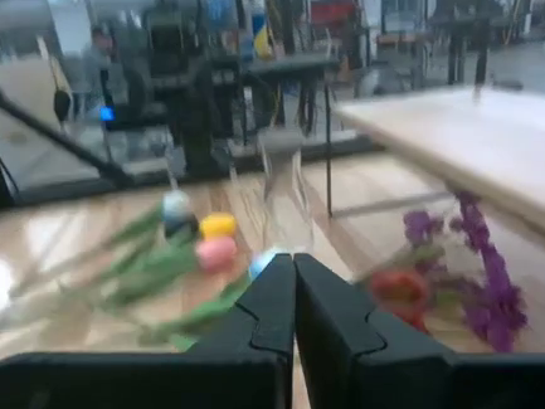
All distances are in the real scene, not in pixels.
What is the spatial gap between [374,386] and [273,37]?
1.67 meters

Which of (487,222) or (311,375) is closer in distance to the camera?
(311,375)

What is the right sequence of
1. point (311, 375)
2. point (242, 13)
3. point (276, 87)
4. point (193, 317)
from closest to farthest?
point (311, 375)
point (193, 317)
point (242, 13)
point (276, 87)

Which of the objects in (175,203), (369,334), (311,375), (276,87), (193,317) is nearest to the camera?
(369,334)

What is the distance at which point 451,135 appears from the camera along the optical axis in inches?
13.48

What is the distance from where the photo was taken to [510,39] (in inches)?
168.56

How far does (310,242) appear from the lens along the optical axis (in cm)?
49.6

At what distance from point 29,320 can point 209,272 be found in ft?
0.62

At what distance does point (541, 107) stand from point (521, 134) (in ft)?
0.32

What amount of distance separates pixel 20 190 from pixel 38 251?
10.24 inches

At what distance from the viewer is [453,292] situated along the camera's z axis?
354mm

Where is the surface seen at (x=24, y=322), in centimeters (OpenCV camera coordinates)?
(-24.9, 11.9, 39.5)

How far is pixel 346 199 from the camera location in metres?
0.60

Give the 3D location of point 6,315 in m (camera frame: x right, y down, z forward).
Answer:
(-0.277, 0.115, 0.409)

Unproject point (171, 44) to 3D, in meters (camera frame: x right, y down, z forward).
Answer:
(-0.151, -0.238, 0.596)

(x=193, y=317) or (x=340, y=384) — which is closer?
(x=340, y=384)

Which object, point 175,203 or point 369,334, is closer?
point 369,334

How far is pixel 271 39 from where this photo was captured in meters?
1.56

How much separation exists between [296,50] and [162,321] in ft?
4.71

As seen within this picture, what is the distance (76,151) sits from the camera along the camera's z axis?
2.230 ft

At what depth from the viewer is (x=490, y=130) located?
348 millimetres

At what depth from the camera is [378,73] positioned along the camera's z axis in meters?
4.34

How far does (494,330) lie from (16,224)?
66.4cm
